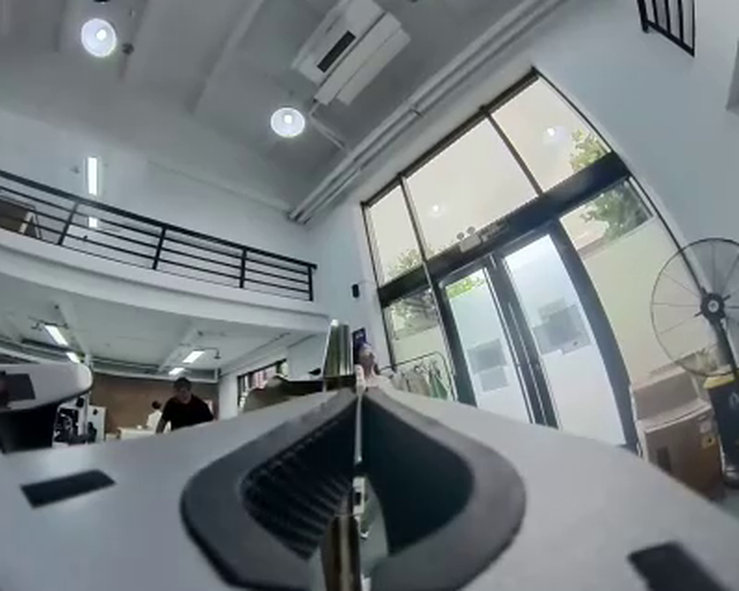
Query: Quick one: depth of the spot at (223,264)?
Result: 410cm.
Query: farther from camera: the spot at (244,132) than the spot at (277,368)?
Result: No.
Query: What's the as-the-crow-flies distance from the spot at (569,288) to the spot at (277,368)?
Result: 597cm.
